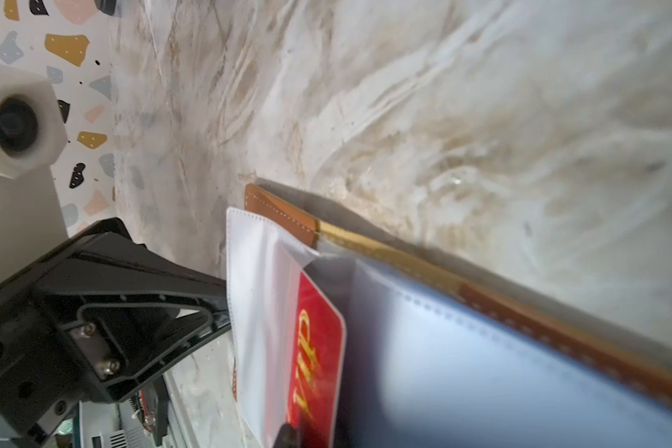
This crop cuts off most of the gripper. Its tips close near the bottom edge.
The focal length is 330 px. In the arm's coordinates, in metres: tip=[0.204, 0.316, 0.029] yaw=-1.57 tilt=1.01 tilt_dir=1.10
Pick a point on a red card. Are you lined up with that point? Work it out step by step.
Red card: pixel (316, 346)
Spot straight below the gripper: (352, 423)
Offset right in the picture ≈ 0.009 m (as if seen from straight overhead; perspective puts the point's pixel left of the landing spot)
Offset up in the picture ≈ 0.030 m
Picture right, in the arm's axes = (cos(yaw), sin(yaw)) = (cos(-1.57), sin(-1.57)) = (0.001, -1.000)
Picture up, in the arm's axes = (-sin(yaw), cos(yaw)) = (1.000, 0.001)
Move = offset right × picture right + offset up × picture up = 0.009 × (0.001, -1.000) + 0.030 × (1.000, 0.001) = (0.030, -0.009) m
Target = tip + move = (0.204, 0.316) + (0.030, -0.009) = (0.234, 0.307) m
Length of the move = √(0.030² + (-0.009)²) = 0.031 m
Lined up (within 0.02 m)? 0.031 ≥ 0.02, so no
